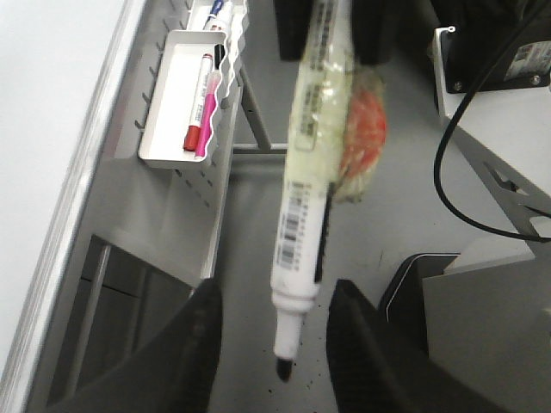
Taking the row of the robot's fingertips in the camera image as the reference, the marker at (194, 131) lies above it.
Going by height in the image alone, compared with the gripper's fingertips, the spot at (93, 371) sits lower.
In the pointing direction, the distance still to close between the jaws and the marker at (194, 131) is 42 centimetres.
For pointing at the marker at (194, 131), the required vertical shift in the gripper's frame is down.
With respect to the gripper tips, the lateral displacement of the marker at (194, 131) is 9 centimetres left.
